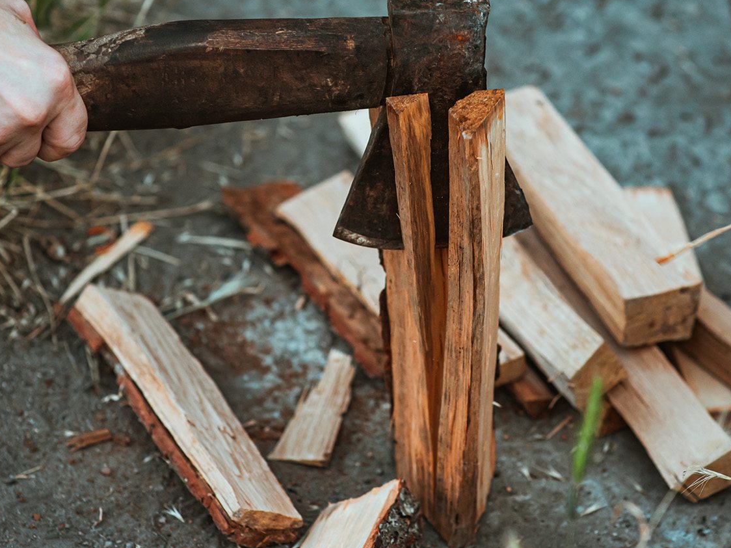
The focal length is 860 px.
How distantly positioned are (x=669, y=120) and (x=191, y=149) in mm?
2151

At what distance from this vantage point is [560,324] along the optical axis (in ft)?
8.34

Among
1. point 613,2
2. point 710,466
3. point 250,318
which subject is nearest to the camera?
point 710,466

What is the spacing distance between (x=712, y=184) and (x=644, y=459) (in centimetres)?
152

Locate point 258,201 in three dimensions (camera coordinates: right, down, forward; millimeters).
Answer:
(-402, -273, 3203)

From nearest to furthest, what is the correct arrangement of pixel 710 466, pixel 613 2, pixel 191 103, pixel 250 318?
1. pixel 191 103
2. pixel 710 466
3. pixel 250 318
4. pixel 613 2

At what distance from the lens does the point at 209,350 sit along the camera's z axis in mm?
2840

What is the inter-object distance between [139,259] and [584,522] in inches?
68.8

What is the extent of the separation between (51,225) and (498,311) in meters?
1.81

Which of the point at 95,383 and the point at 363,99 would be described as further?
the point at 95,383

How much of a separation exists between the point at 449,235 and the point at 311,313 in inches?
45.3

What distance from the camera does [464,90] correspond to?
1.83 meters

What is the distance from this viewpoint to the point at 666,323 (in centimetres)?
257

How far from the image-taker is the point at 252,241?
3.04m

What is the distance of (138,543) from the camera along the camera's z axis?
7.14ft

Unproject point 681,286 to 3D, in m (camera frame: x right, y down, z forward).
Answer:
(0.91, 0.04, 2.49)

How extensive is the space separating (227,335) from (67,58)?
1359mm

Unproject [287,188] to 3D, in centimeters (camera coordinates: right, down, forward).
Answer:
(-30, -33, 328)

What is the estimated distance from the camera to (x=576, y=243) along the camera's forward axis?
2616 millimetres

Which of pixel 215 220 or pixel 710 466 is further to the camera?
pixel 215 220

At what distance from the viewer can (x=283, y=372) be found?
9.29ft

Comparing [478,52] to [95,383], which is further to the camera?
[95,383]

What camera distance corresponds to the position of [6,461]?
2.33m
